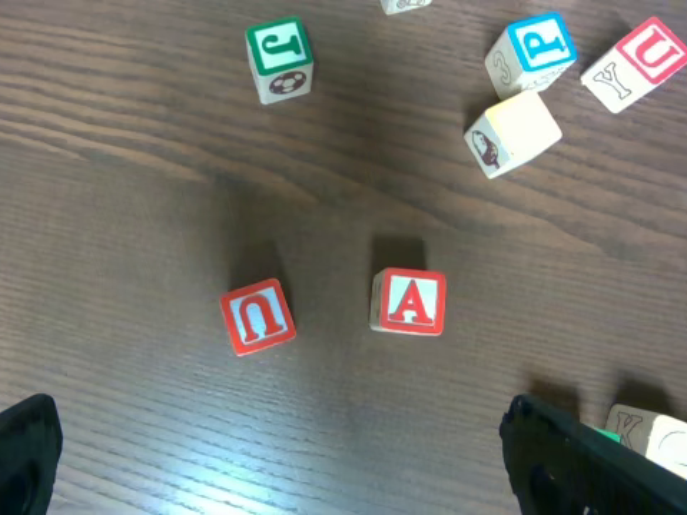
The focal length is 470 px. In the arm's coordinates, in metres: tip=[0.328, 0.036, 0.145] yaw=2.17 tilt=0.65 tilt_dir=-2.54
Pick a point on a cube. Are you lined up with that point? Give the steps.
Cube: pixel (281, 59)
Going straight down, the gripper lands at: (275, 377)
Error right in the picture ≈ 0.002 m
Error up in the picture ≈ 0.164 m
Picture right, in the arm's axes = (cos(yaw), sin(yaw)) = (cos(2.17), sin(2.17)) = (-0.564, 0.826)
Picture up, in the arm's axes = (-sin(yaw), cos(yaw)) = (-0.826, -0.564)
Move = error right * picture right + error up * picture up = 0.002 * (-0.564, 0.826) + 0.164 * (-0.826, -0.564) = (-0.137, -0.091) m
Goal = tip + move = (0.328, 0.036) + (-0.137, -0.091) = (0.191, -0.055) m
Length of the move = sqrt((-0.137)^2 + (-0.091)^2) = 0.164 m
Lined up (within 0.02 m)? 0.164 >= 0.02, so no
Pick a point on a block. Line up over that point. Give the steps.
Block: pixel (650, 55)
Going straight down, the gripper lands at: (275, 377)
Error right in the picture ≈ 0.195 m
Error up in the picture ≈ 0.166 m
Picture right, in the arm's axes = (cos(yaw), sin(yaw)) = (cos(2.17), sin(2.17)) = (-0.564, 0.826)
Picture up, in the arm's axes = (-sin(yaw), cos(yaw)) = (-0.826, -0.564)
Move = error right * picture right + error up * picture up = 0.195 * (-0.564, 0.826) + 0.166 * (-0.826, -0.564) = (-0.247, 0.067) m
Goal = tip + move = (0.328, 0.036) + (-0.247, 0.067) = (0.081, 0.103) m
Length of the move = sqrt((-0.247)^2 + 0.067^2) = 0.256 m
Lined up already (within 0.02 m)? 0.256 >= 0.02, so no
